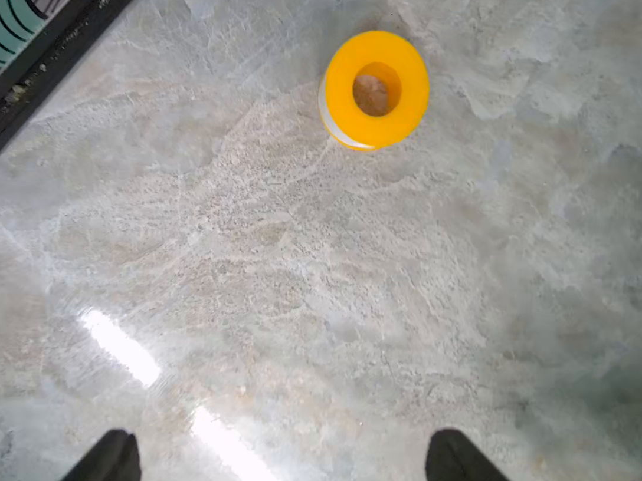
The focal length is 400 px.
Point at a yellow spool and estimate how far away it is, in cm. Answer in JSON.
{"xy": [379, 55], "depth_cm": 22.7}
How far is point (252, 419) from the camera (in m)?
0.262
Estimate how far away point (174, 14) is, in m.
0.247
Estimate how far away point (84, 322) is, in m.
0.254
